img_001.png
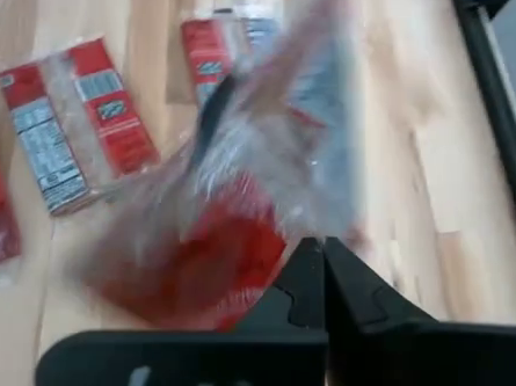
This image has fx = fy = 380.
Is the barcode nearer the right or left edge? Left.
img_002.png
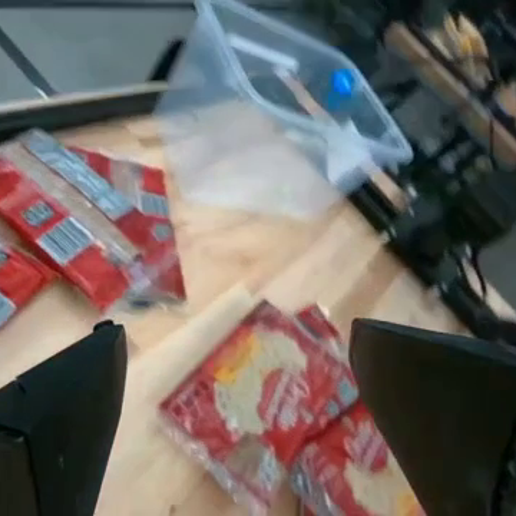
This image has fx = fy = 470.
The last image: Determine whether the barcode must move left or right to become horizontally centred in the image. Right.
